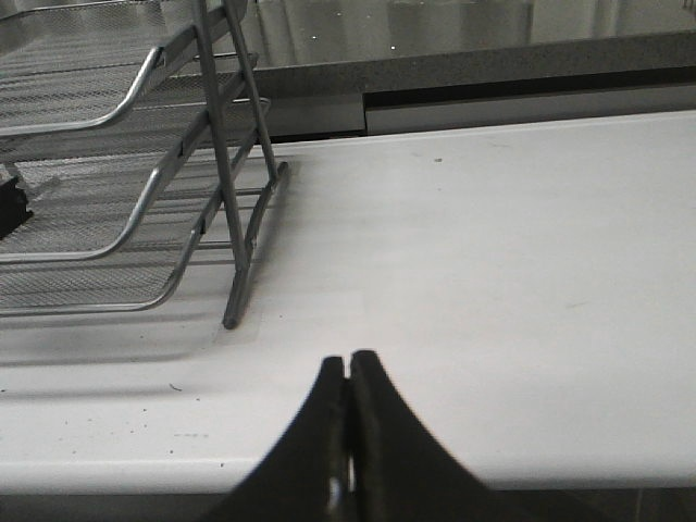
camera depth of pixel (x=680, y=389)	12.1 inches
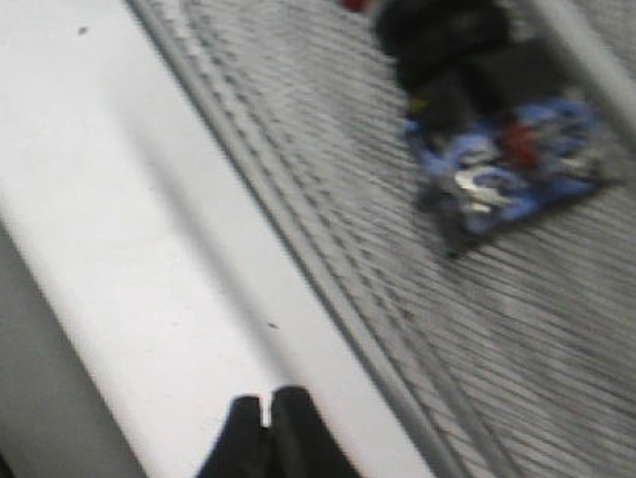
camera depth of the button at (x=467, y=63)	6.7 inches
